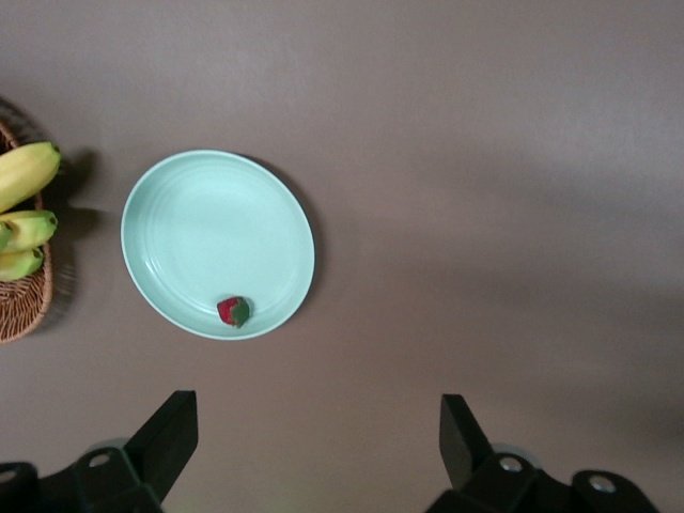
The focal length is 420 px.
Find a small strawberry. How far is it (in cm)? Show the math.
Location: (233, 309)
Opposite edges: (229, 298), (239, 326)
Span in pixels = sqrt((239 - 229)^2 + (326 - 298)^2) = 30 px
True span ≈ 3.2 cm
Distance = focal length * true span / span in pixels = 420 * 3.2 / 30 = 44.8 cm
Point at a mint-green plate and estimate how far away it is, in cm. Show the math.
Location: (215, 230)
Opposite edges: (122, 244), (313, 244)
Span in pixels = 313 - 122 = 191 px
True span ≈ 19.6 cm
Distance = focal length * true span / span in pixels = 420 * 19.6 / 191 = 43.1 cm
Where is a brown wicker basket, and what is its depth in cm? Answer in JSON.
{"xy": [27, 296], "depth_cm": 46.3}
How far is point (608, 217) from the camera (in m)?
0.399
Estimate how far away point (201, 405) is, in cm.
51.4
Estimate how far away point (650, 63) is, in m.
0.354
